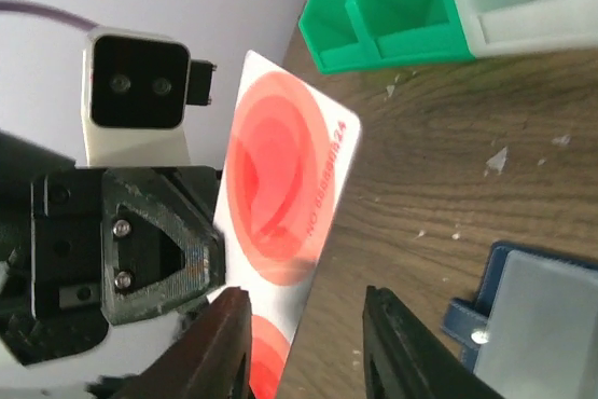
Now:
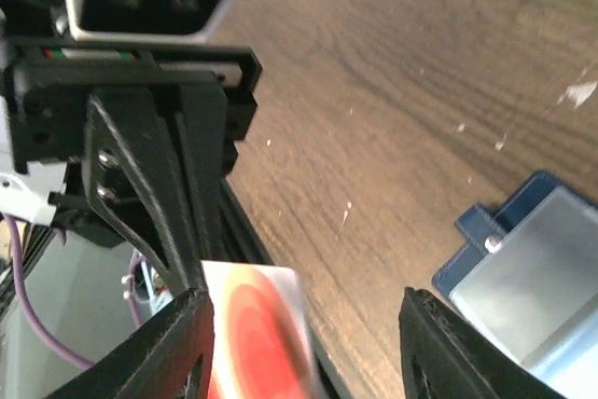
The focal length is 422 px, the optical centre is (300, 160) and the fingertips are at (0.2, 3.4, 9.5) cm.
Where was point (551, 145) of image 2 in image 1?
[495, 215]
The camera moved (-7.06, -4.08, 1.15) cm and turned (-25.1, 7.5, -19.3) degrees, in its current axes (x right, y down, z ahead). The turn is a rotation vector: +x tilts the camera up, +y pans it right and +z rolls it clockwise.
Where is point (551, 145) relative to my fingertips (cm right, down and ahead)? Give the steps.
Same point in image 1: (495, 215)
Lens distortion: small
Corrected for the turn = (495, 215) rotated by (25.1, -7.5, 19.3) degrees = (436, 83)
Parallax in x = 436 - 551 = -115 px
Pixels from centre = 436 - 300 = 136 px
Depth = (focal length * move right - pixels from centre * move ahead) / parallax = (422 * (-7.06) - 136 * 1.15) / (-115) = (-2979.32 - 156.4) / (-115) = -3135.72 / (-115) = 27.3 cm
Right of the camera ≈ 16.4 cm
Down from the camera ≈ -1.0 cm
From the fingertips = (right, down, depth) - fingertips = (16.4, -1.0, 27.3) - (0.2, 3.4, 9.5) = (16.2, -4.4, 17.8) cm
Would the fingertips close on that exact spot? no
